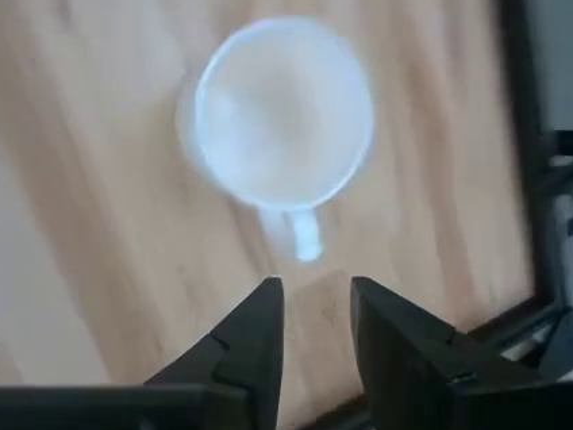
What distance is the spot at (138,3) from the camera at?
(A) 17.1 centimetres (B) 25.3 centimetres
(B) 25.3 centimetres
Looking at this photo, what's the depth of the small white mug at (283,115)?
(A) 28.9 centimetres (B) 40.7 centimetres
(A) 28.9 centimetres
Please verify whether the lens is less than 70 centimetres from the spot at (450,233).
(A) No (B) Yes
(B) Yes
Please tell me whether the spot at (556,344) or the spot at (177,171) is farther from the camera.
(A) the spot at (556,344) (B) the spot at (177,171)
(A) the spot at (556,344)
